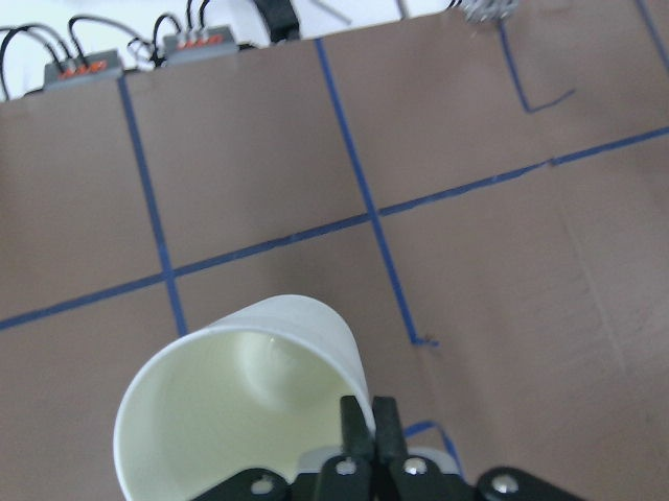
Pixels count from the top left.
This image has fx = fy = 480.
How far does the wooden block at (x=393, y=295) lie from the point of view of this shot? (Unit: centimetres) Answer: This photo doesn't show any wooden block.
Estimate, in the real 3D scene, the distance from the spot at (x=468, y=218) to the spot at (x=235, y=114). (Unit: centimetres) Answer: about 31.0 cm
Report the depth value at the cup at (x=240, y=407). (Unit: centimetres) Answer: about 21.0 cm
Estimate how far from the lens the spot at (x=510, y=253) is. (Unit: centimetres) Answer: about 58.5 cm
